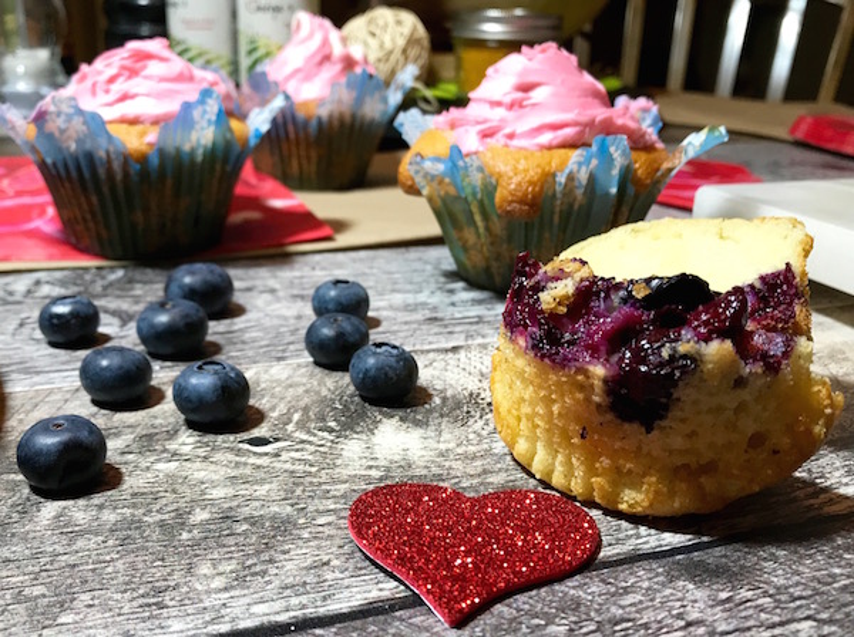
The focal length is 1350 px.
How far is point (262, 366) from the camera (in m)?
0.293
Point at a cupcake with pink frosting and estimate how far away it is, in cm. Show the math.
Position in the image: (535, 162)
Endpoints: (404, 191), (720, 128)
Span in pixels = √((720 - 404)² + (191 - 128)²) = 322 px
Physical span ≈ 7.7 cm
Distance from the camera = focal length × physical span / span in pixels = 1350 × 7.7 / 322 = 32.3 cm
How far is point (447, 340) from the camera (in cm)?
30.8
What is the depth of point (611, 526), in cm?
23.8
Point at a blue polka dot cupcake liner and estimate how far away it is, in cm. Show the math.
Position in the image: (560, 209)
Endpoints: (434, 215), (725, 138)
Span in pixels = √((725 - 434)² + (215 - 138)²) = 301 px
Physical span ≈ 7.2 cm
Distance from the camera = focal length × physical span / span in pixels = 1350 × 7.2 / 301 = 32.3 cm
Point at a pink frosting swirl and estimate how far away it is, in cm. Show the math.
Position in the image: (544, 105)
Endpoints: (436, 117), (652, 105)
Span in pixels = √((652 - 436)² + (117 - 105)²) = 216 px
Physical span ≈ 5.1 cm
Distance from the camera = focal length × physical span / span in pixels = 1350 × 5.1 / 216 = 31.9 cm
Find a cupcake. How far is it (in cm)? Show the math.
Position in the image: (665, 366)
Endpoints: (494, 403), (810, 332)
Span in pixels = √((810 - 494)² + (403 - 332)²) = 324 px
Physical span ≈ 5.7 cm
Distance from the camera = focal length × physical span / span in pixels = 1350 × 5.7 / 324 = 23.8 cm
